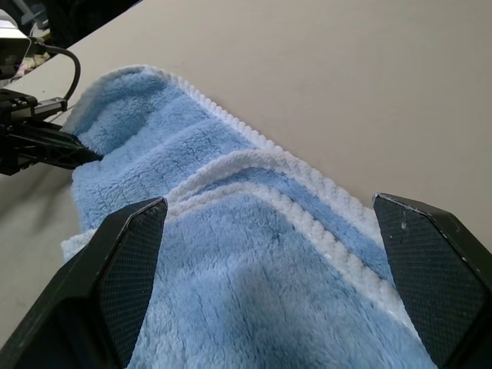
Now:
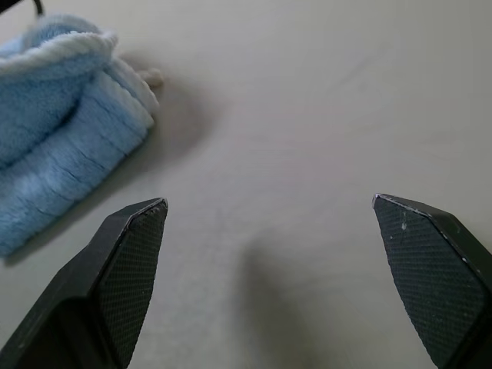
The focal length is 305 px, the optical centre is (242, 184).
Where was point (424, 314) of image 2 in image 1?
on the gripper
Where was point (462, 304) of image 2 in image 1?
on the gripper
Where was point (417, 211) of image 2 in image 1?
on the gripper
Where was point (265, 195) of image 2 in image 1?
hidden
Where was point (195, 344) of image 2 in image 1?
out of view
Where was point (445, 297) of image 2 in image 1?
on the gripper
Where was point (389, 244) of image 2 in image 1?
on the gripper
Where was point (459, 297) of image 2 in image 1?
on the gripper
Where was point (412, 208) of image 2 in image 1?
on the gripper
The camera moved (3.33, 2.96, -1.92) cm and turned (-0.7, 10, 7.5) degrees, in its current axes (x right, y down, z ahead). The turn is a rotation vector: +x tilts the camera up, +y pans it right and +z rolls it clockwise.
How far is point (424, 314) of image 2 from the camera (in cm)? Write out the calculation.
Match in image 1: it moves with the camera, so can't triangulate
Depth by eye: about 7.3 cm
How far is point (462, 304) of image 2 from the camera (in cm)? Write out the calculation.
Match in image 1: it moves with the camera, so can't triangulate
Depth by eye: about 6.0 cm
